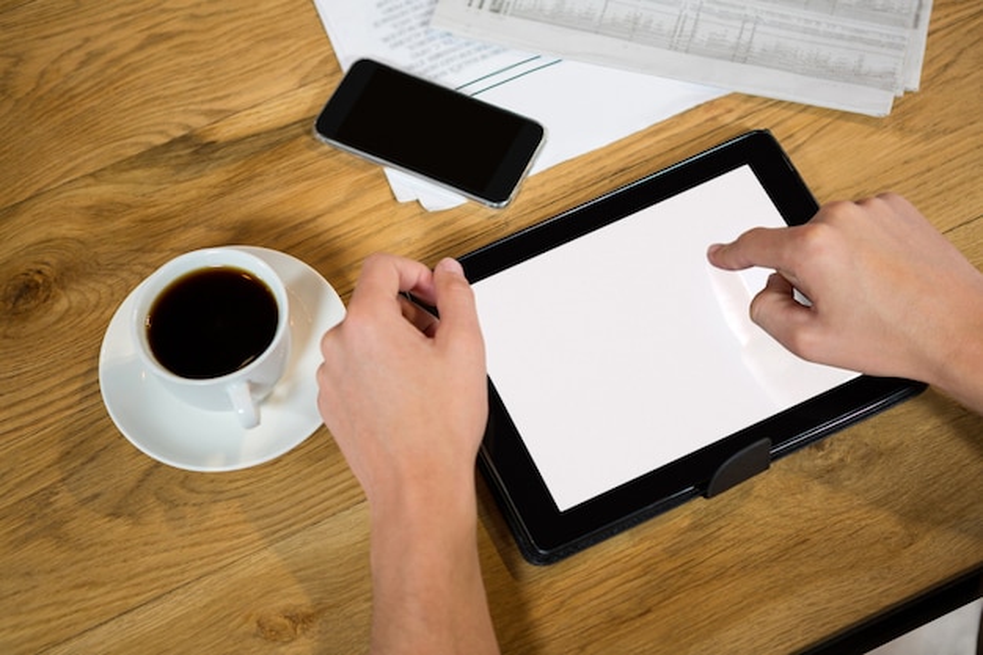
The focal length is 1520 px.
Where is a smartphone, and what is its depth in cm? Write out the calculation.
Pixel: (431, 132)
Endpoints: (330, 99), (529, 165)
Span in pixels = sqrt((529 - 330)**2 + (165 - 99)**2) = 210 px
Physical span ~ 13.3 cm
Depth = focal length * physical span / span in pixels = 1520 * 13.3 / 210 = 96.3 cm
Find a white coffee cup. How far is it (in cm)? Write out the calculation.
Pixel: (214, 330)
Endpoints: (179, 256), (258, 423)
Span in pixels = sqrt((258 - 179)**2 + (423 - 256)**2) = 185 px
Physical span ~ 10.8 cm
Depth = focal length * physical span / span in pixels = 1520 * 10.8 / 185 = 88.7 cm
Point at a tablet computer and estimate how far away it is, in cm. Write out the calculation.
Pixel: (646, 354)
Endpoints: (511, 526), (790, 162)
Span in pixels = sqrt((790 - 511)**2 + (526 - 162)**2) = 459 px
Physical span ~ 27.2 cm
Depth = focal length * physical span / span in pixels = 1520 * 27.2 / 459 = 90.1 cm
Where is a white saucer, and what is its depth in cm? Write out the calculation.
Pixel: (222, 429)
Endpoints: (124, 432), (344, 313)
Span in pixels = sqrt((344 - 124)**2 + (432 - 313)**2) = 250 px
Physical span ~ 14.8 cm
Depth = focal length * physical span / span in pixels = 1520 * 14.8 / 250 = 90.0 cm
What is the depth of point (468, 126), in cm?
96.6
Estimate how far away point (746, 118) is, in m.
0.983
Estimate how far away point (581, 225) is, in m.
0.931
